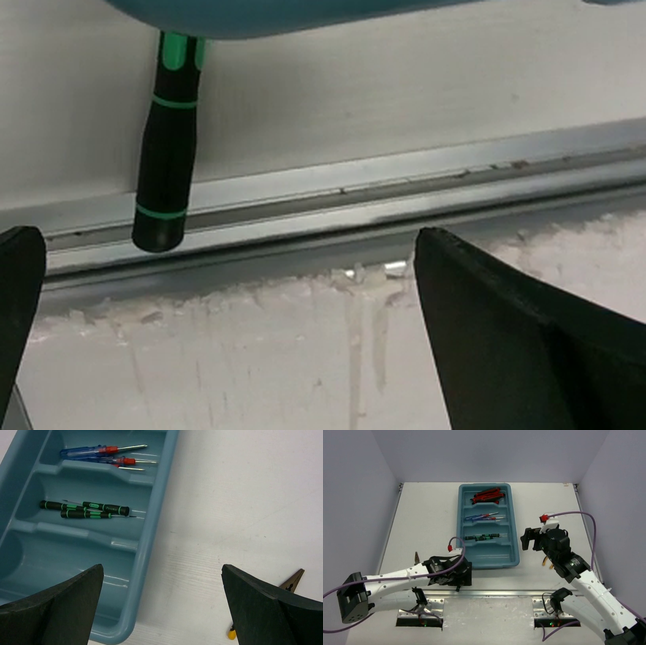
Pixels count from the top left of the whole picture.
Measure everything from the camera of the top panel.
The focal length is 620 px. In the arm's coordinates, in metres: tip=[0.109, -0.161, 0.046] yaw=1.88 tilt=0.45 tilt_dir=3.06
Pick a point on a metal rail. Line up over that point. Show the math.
Metal rail: pixel (501, 178)
Going straight down, the gripper lands at: (202, 146)
Gap right in the picture ≈ 0.110 m
Gap up in the picture ≈ -0.025 m
Picture right, in the arm's axes = (cos(yaw), sin(yaw)) = (cos(1.88), sin(1.88)) = (-0.304, 0.953)
Picture up, in the arm's axes = (-sin(yaw), cos(yaw)) = (-0.953, -0.304)
Move = gap right × picture right + gap up × picture up = 0.110 × (-0.304, 0.953) + (-0.025) × (-0.953, -0.304) = (-0.010, 0.112) m
Target = tip + move = (0.109, -0.161) + (-0.010, 0.112) = (0.099, -0.049) m
Length of the move = √((-0.010)² + 0.112²) = 0.112 m
Lined up before the move (within 0.02 m)? 0.112 ≥ 0.02, so no
